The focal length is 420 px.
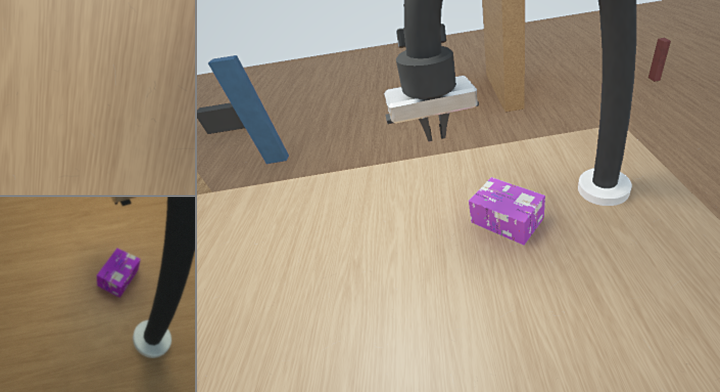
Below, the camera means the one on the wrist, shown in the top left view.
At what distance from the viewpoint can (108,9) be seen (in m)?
0.288

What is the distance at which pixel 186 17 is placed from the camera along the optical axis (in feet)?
0.919

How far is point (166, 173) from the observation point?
320mm

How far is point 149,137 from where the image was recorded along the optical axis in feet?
1.027

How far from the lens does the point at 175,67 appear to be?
0.293 meters

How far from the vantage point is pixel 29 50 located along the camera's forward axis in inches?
12.14

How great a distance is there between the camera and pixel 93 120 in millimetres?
317

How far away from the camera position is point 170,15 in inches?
11.10

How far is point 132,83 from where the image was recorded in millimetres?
302
